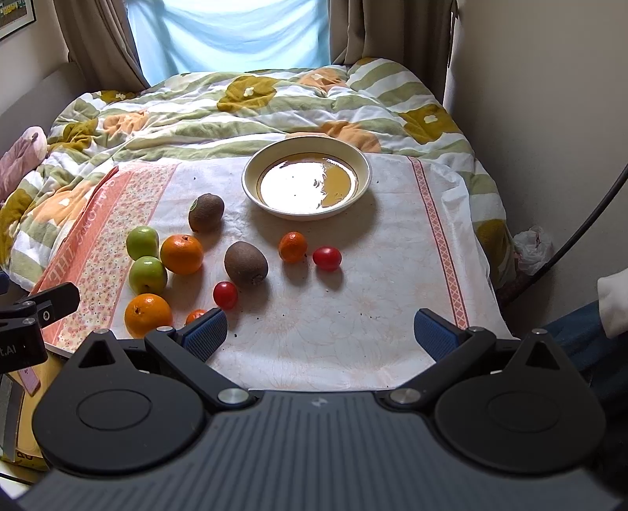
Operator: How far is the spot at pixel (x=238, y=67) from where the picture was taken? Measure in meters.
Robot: 1.40 m
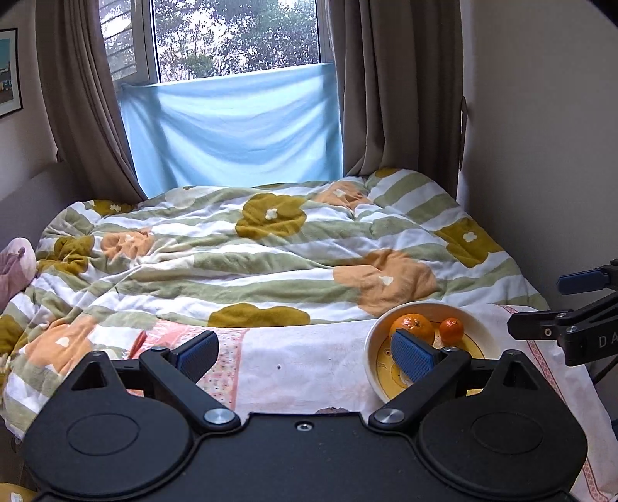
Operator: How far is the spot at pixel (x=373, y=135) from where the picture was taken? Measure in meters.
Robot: 1.09 m
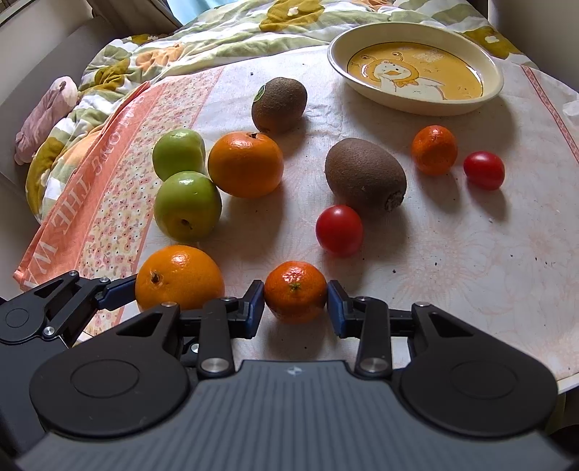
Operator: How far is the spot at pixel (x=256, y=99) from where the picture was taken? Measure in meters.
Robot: 0.23 m
